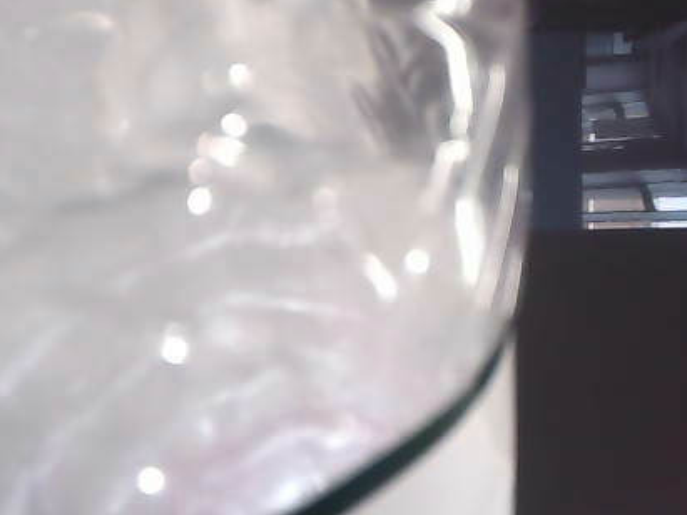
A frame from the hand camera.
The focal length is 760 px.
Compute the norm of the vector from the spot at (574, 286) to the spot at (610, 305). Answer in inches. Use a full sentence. From the spot at (574, 286) to the spot at (610, 305) it is 1.1 in.
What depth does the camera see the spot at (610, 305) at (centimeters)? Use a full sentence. The depth of the spot at (610, 305) is 51.5 cm.
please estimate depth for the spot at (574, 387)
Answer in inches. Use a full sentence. Looking through the camera, the spot at (574, 387) is about 21.7 in away.
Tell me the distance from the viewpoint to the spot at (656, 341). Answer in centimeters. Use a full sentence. From where the picture was taken, the spot at (656, 341) is about 52.0 cm away.
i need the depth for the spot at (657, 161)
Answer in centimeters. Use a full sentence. The camera sees the spot at (657, 161) at a depth of 46.3 cm.
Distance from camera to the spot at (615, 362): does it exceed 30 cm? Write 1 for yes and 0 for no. 1
